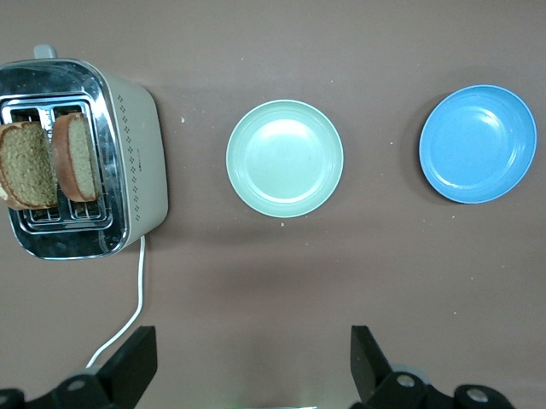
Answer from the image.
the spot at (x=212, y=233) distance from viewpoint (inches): 24.0
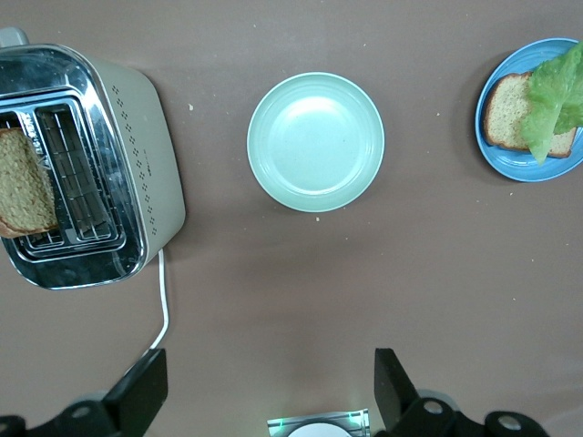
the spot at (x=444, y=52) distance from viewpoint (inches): 19.7
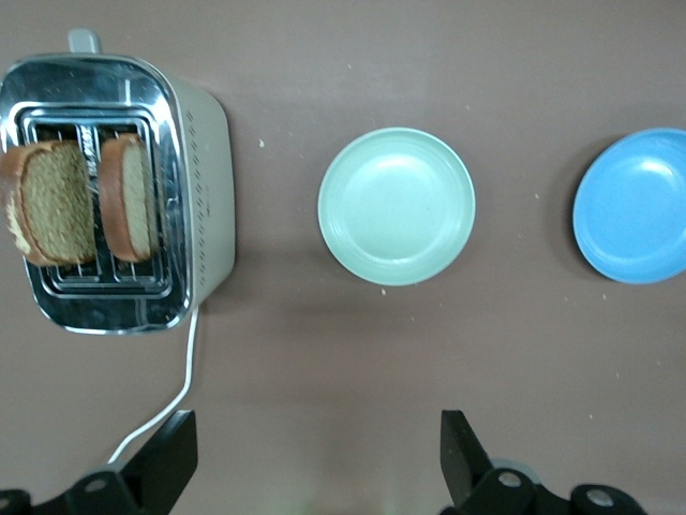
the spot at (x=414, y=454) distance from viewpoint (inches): 25.2
